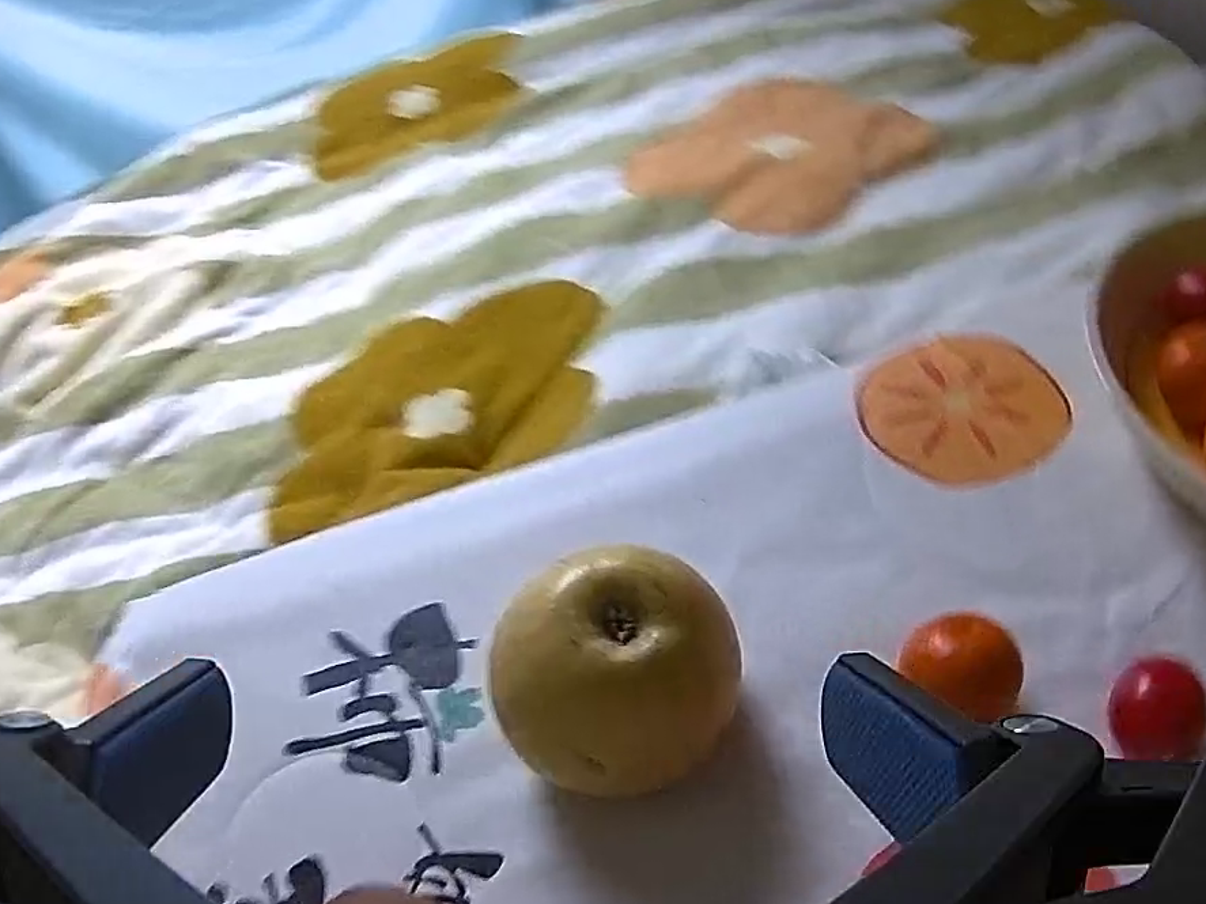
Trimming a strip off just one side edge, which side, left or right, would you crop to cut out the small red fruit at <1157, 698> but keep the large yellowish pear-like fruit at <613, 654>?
Right.

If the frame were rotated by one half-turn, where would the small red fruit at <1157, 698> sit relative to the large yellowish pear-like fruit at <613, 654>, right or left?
Left.

